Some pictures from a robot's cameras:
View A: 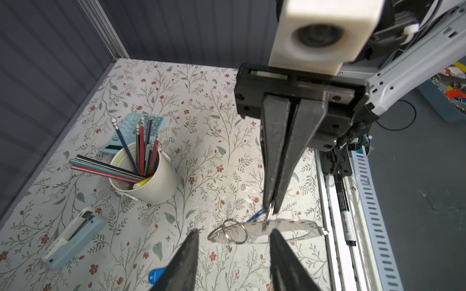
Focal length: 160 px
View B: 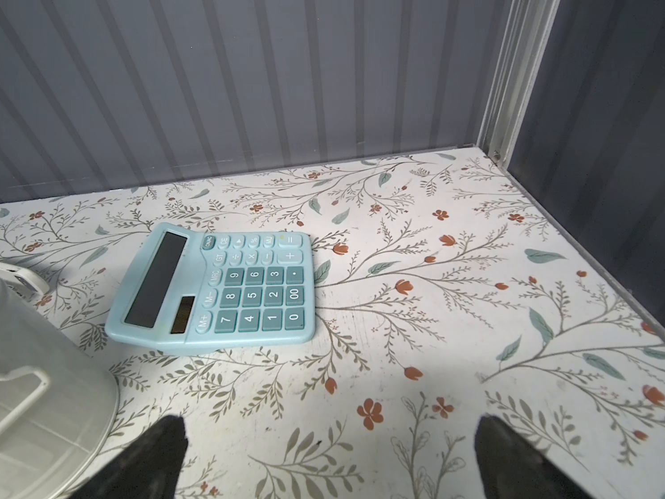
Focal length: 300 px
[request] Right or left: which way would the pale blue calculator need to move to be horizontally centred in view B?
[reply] right
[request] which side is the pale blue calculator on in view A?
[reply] left
